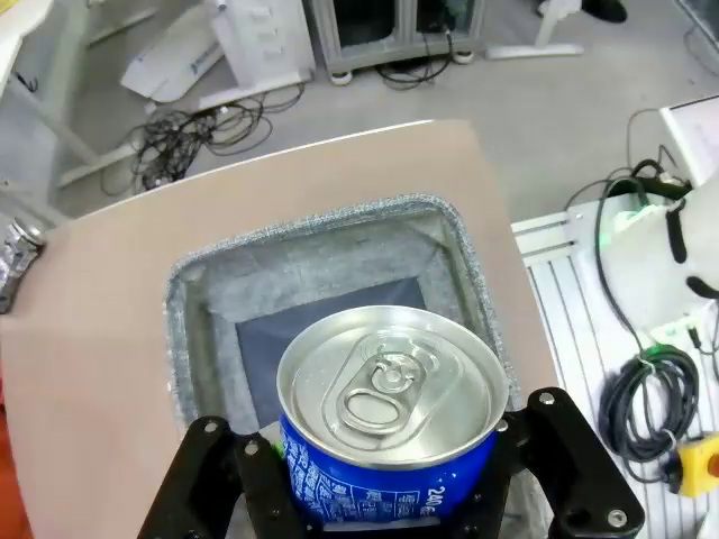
**Question:** How far is the surface at (499, 302) from where the picture was taken? Answer in a sentence.
**Answer:** That's 0.343 meters.

**Question:** Verify: the surface at (325, 467) has smaller depth from the camera than the surface at (453, 63). (Y/N)
**Answer:** Y

**Question:** Please verify whether the lens is less than 2.4 meters from the surface at (634, 69). (Y/N)
**Answer:** Y

**Question:** How far off is the surface at (456, 192) from whoever took this picture? Tell me briefly.
**Answer:** Somewhere near 0.373 meters.

